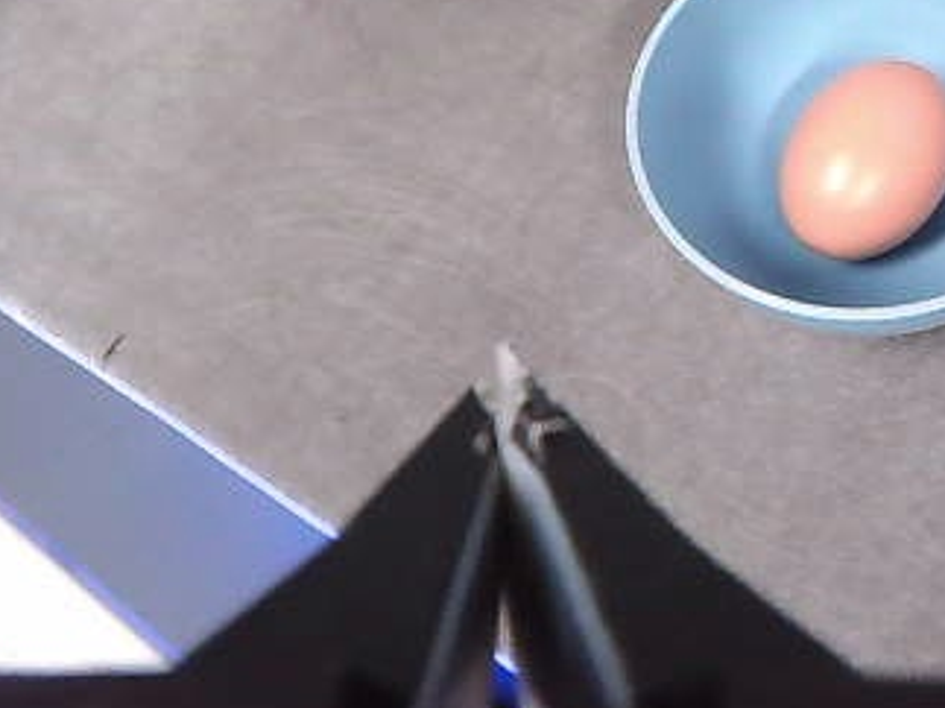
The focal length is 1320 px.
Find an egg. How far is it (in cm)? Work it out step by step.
Pixel: (873, 150)
Edge pixels: (828, 252), (911, 64)
Apparent size = √((911 - 828)² + (252 - 64)²) = 206 px
True size ≈ 5.5 cm
Distance from the camera = focal length × true size / apparent size = 1320 × 5.5 / 206 = 35.2 cm
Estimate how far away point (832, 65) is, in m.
0.384
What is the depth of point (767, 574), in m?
0.341
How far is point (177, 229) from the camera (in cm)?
45.1
